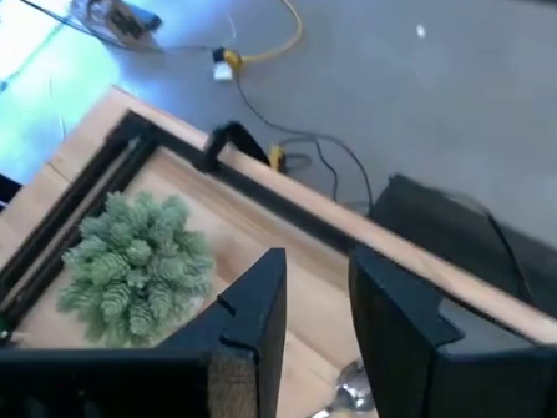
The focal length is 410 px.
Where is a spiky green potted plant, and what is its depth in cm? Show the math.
Position in the image: (138, 262)
Opposite edges: (82, 320), (186, 221)
Span in the image = √((186 − 82)² + (320 − 221)²) = 144 px
True span ≈ 13.1 cm
Distance = focal length × true span ÷ span in the image = 410 × 13.1 ÷ 144 = 37.3 cm
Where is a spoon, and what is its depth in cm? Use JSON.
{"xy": [354, 392], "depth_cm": 37.1}
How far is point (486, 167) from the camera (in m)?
1.281
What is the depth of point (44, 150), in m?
2.059
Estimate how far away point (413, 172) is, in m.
1.355
